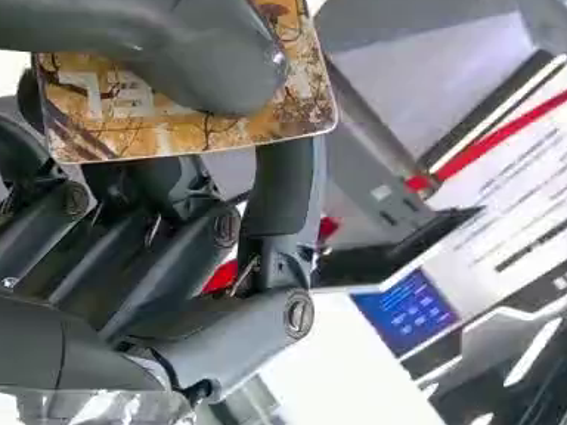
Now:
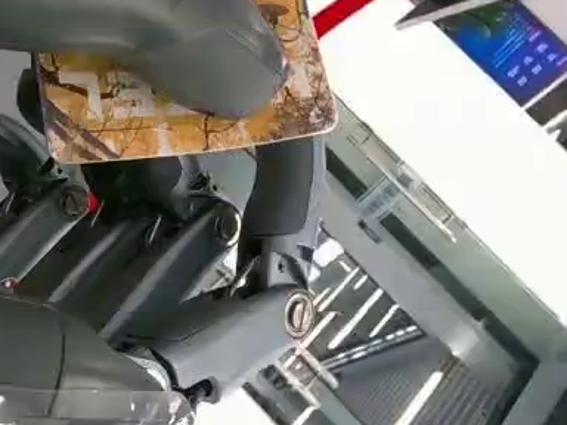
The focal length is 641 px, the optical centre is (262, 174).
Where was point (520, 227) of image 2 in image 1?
out of view
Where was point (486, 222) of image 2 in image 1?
out of view
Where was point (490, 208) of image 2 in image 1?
out of view
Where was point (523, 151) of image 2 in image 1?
[396, 407]
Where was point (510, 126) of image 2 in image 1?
[386, 379]
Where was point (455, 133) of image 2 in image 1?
[334, 378]
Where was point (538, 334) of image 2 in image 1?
out of view
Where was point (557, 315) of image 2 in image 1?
out of view
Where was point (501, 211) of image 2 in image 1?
out of view
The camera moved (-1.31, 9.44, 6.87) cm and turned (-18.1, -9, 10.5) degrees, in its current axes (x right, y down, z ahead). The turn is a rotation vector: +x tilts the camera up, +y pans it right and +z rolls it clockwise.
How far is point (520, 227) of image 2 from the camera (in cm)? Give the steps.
Match in image 1: out of view, so can't triangulate
Depth by eye ≈ 386.6 cm
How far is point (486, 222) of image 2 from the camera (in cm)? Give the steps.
Match in image 1: out of view, so can't triangulate
Depth by eye ≈ 377.7 cm
